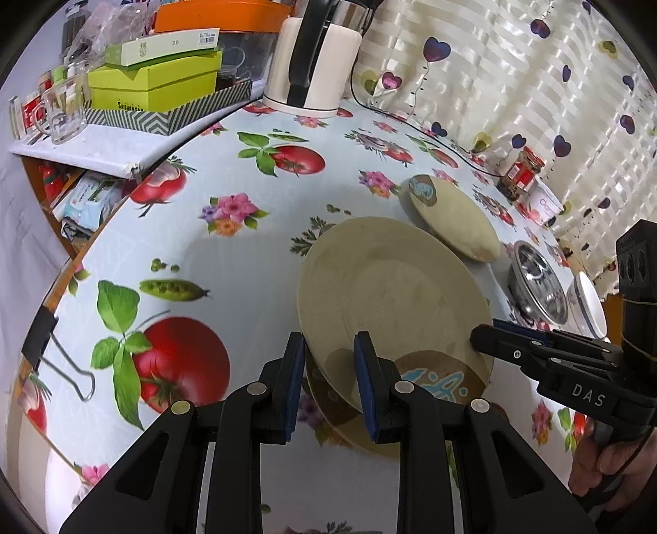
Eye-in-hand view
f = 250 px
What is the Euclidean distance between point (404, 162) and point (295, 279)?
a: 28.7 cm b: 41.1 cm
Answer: a
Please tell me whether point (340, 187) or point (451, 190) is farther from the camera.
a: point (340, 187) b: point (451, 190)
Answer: b
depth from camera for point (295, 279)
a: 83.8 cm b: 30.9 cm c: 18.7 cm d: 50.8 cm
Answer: c
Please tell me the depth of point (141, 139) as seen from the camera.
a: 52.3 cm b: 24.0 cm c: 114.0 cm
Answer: b
